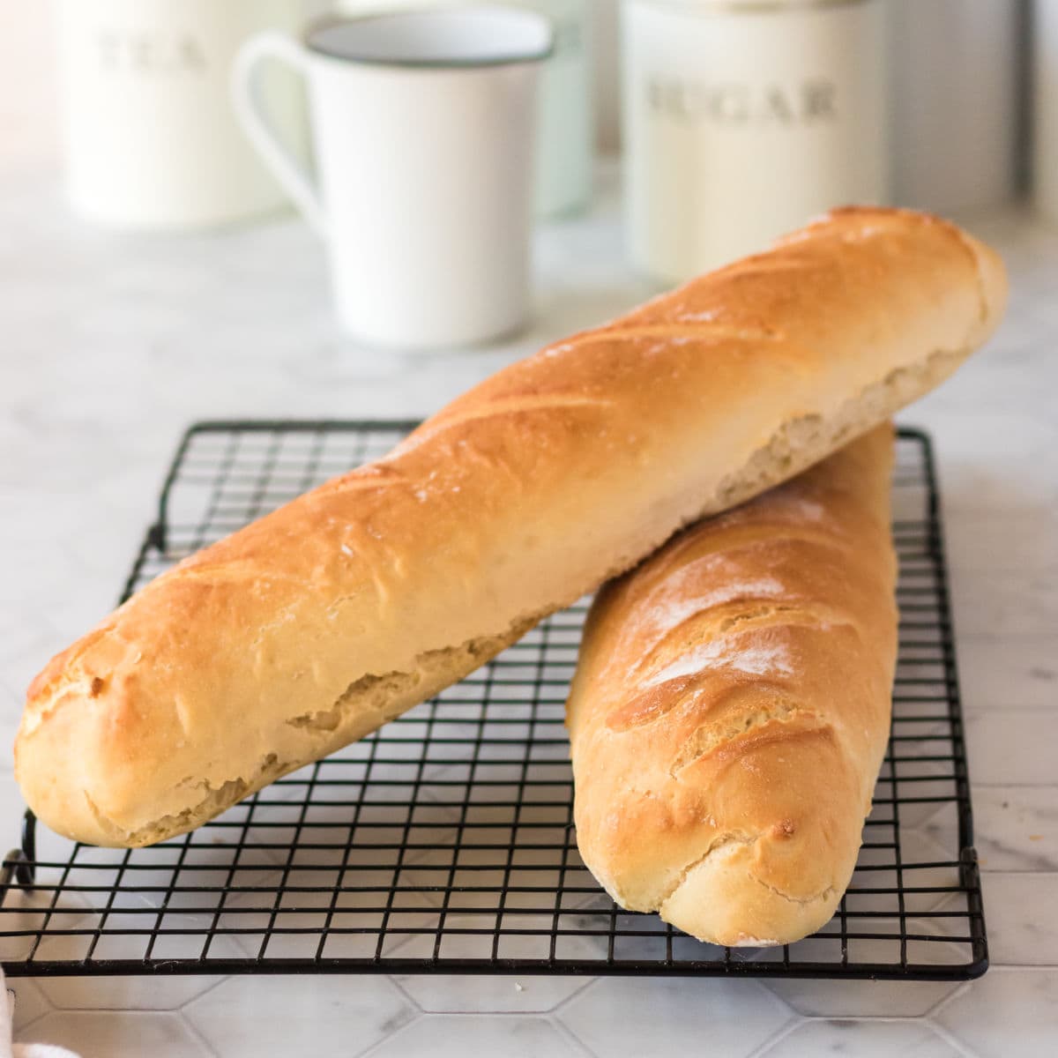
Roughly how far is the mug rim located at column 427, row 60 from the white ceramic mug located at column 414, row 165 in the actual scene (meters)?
About 0.039 m.
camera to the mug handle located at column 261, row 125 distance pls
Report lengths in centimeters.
The depth is 90.1 cm.
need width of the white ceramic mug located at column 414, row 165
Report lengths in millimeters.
About 90 mm, judging by the image.
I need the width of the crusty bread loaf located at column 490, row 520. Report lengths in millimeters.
I'd estimate 60 mm.
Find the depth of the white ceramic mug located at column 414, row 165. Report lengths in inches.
Estimated at 33.7 in.
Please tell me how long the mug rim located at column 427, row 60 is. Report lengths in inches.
Maybe 3.5 in.
